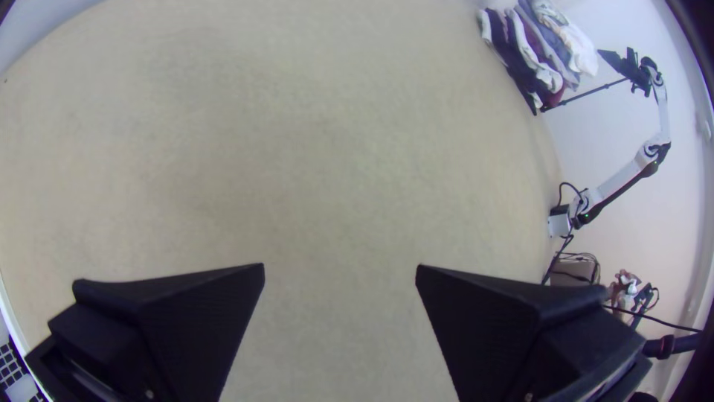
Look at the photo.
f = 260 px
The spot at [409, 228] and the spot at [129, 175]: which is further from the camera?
the spot at [409, 228]

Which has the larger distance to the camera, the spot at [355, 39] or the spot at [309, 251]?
the spot at [355, 39]

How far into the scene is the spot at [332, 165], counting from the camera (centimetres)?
about 24.6 centimeters

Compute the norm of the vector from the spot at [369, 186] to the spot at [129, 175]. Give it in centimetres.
about 23.0 centimeters

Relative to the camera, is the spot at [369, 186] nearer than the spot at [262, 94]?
nope

